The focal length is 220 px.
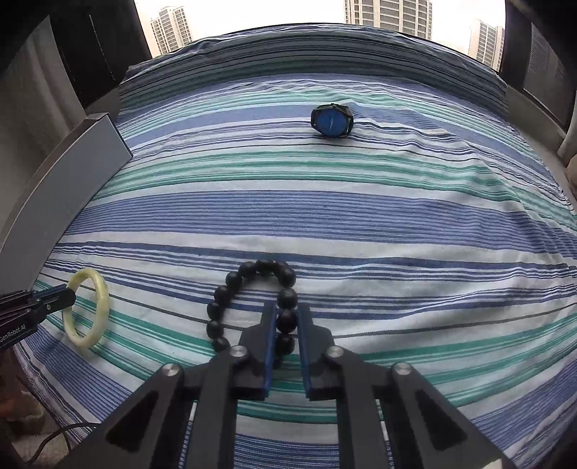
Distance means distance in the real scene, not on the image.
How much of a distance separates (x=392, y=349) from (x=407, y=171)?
178 mm

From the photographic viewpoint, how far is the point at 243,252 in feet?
0.56

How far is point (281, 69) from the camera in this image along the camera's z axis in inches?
16.01

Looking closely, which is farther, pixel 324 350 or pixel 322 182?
pixel 322 182

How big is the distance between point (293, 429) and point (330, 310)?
84 mm

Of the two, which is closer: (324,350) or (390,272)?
(324,350)

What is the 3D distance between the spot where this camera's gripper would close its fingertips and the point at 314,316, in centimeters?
2.3

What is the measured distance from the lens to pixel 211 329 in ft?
0.45

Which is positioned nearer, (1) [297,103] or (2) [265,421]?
(2) [265,421]

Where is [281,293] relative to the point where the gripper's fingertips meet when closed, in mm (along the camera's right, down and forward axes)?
(-4, -8, 8)

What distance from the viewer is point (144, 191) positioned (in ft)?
0.77

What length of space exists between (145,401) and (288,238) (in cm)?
14.6

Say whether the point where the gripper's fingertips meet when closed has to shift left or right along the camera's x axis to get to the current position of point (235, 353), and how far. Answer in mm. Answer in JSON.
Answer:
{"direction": "left", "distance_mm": 20}

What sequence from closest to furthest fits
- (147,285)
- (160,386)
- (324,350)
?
(160,386)
(324,350)
(147,285)

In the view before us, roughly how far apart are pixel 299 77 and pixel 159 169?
0.36m

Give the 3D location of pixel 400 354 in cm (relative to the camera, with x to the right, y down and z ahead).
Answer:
(7.5, 6.9, 11.9)

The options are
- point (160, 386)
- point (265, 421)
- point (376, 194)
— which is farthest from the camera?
point (376, 194)

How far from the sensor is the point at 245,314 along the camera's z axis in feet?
0.48

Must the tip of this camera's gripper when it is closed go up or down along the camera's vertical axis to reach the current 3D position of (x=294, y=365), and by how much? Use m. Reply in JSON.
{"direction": "down", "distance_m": 0.037}

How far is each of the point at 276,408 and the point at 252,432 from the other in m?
0.03

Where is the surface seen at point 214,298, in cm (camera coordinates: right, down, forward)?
(-5.1, 3.6, 15.0)

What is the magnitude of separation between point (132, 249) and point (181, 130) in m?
0.23

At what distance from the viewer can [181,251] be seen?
179 mm

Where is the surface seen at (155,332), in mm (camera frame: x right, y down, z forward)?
(-102, 66, 143)

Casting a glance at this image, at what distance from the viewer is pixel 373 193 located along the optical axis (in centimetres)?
18.8

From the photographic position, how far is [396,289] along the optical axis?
5.56 inches

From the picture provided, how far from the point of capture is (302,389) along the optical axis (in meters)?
0.12
